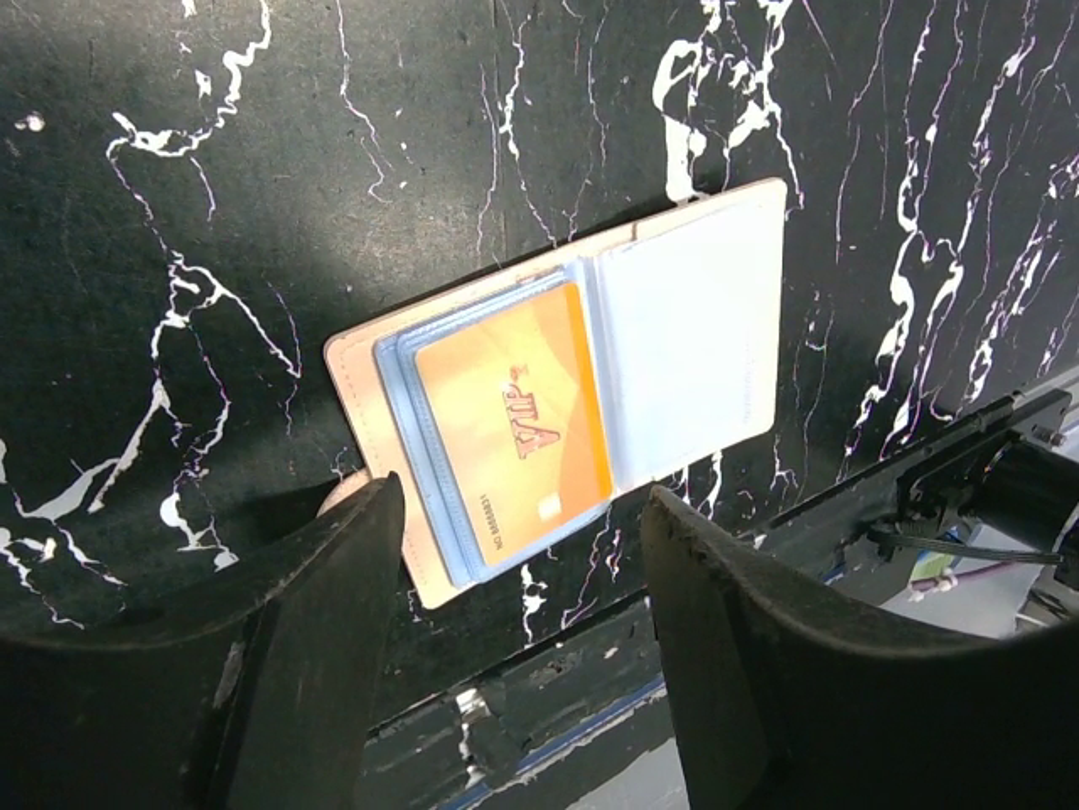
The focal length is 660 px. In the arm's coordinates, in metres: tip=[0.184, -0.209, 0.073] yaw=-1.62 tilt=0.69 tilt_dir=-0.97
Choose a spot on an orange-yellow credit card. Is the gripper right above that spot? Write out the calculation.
Orange-yellow credit card: pixel (508, 380)
Where the gripper would land: (423, 407)
Error right in the image ≈ 0.027 m
Error up in the image ≈ 0.002 m
Image right, in the arm's axes = (cos(yaw), sin(yaw)) = (cos(-1.62), sin(-1.62)) = (-0.049, -0.999)
Image up, in the arm's axes = (-sin(yaw), cos(yaw)) = (0.999, -0.049)
Move = error right · image right + error up · image up = 0.027 · (-0.049, -0.999) + 0.002 · (0.999, -0.049) = (0.001, -0.027) m
Goal = tip + move = (0.184, -0.209) + (0.001, -0.027) = (0.185, -0.236) m
Distance to move = √(0.001² + (-0.027)²) = 0.027 m
Lined up (within 0.02 m)? 0.027 ≥ 0.02, so no
